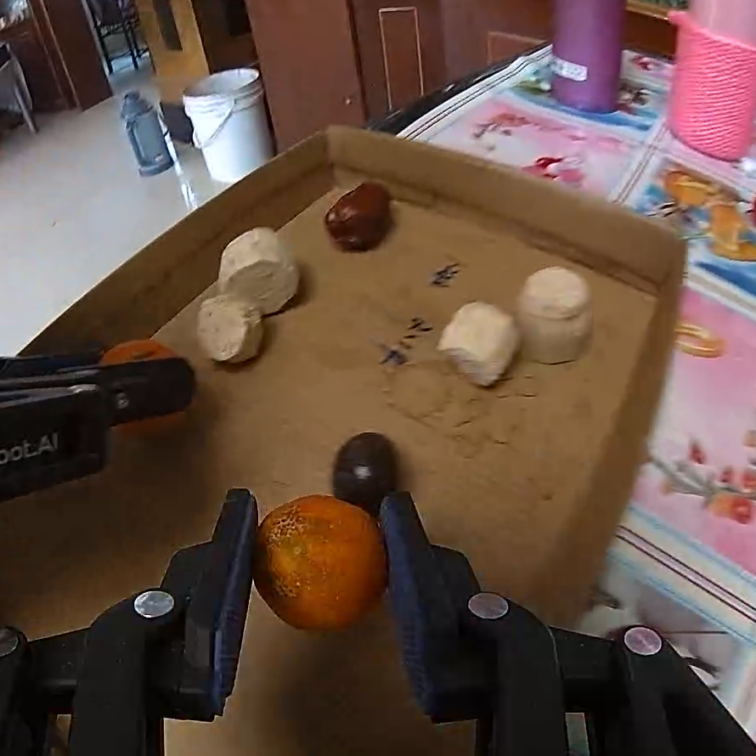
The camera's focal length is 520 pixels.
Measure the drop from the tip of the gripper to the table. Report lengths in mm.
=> 36mm.
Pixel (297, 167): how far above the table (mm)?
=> 20mm.
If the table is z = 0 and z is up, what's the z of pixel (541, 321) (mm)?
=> 23mm.
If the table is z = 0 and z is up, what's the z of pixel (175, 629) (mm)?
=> 77mm.
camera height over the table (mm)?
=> 158mm.
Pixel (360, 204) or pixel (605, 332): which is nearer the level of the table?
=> Pixel (605, 332).
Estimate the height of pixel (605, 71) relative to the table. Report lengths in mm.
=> 35mm.
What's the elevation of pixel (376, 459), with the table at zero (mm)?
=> 23mm.
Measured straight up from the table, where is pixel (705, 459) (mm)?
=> 0mm.
